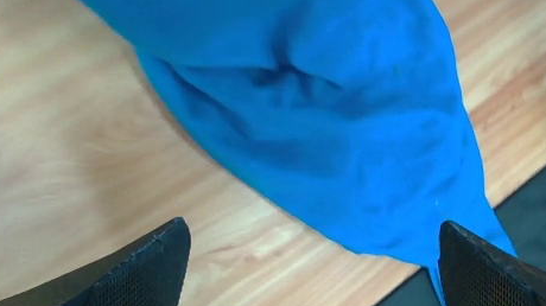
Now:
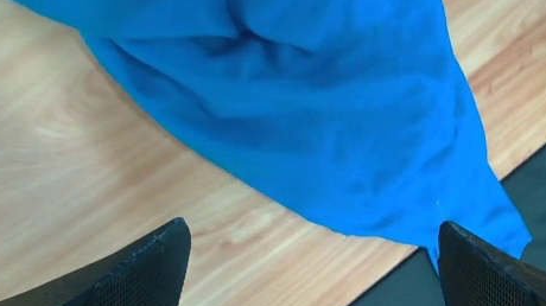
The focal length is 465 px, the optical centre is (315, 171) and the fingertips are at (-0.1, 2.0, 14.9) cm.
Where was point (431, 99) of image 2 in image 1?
[440, 131]
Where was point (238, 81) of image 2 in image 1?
[276, 108]
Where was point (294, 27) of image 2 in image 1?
[328, 63]
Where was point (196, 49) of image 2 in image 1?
[243, 79]
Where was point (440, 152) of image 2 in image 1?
[445, 180]
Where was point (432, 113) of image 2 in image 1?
[440, 144]
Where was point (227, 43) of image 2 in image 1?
[268, 75]
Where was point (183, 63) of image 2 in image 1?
[231, 91]
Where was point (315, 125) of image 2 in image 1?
[337, 149]
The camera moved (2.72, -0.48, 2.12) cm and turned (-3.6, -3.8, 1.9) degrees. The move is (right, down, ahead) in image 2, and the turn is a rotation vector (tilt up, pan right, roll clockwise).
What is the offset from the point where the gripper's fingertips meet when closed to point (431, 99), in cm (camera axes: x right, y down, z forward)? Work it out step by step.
Match in image 1: (440, 131)
Lens distortion: small
Corrected for the turn = (440, 131) rotated by (3.6, 3.8, -1.9) degrees = (473, 95)
Shift in x = 473 - 431 = 42 px
Pixels from centre = 473 - 315 = 158 px
Depth = (focal length × move right - pixels from centre × move ahead) / shift = (465 × 2.72 - 158 × 2.12) / 42 = (1264.8 - 334.96) / 42 = 929.84 / 42 = 22.1 cm
Right of the camera = (x - centre x) × depth / focal length = (431 - 315) × 22.1 / 465 = 5.5 cm
Down from the camera = (y - centre y) × depth / focal length = (99 - 171) × 22.1 / 465 = -3.4 cm
From the fingertips = (right, down, depth) - fingertips = (5.5, -3.4, 22.1) - (-0.1, 2.0, 14.9) = (5.6, -5.4, 7.2) cm
Between the fingers? no
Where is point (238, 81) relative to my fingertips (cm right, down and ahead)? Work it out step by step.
Match in image 1: (276, 108)
Lens distortion: small
Corrected for the turn = (276, 108) rotated by (3.6, 3.8, -1.9) degrees = (304, 79)
Shift in x = 304 - 238 = 66 px
Pixels from centre = 304 - 315 = -11 px
Depth = (focal length × move right - pixels from centre × move ahead) / shift = (465 × 2.72 - (-11) × 2.12) / 66 = (1264.8 - (-23.32)) / 66 = 1288.12 / 66 = 19.5 cm
Right of the camera = (x - centre x) × depth / focal length = (238 - 315) × 19.5 / 465 = -3.2 cm
Down from the camera = (y - centre y) × depth / focal length = (81 - 171) × 19.5 / 465 = -3.8 cm
From the fingertips = (right, down, depth) - fingertips = (-3.2, -3.8, 19.5) - (-0.1, 2.0, 14.9) = (-3.1, -5.8, 4.6) cm
Between the fingers? no
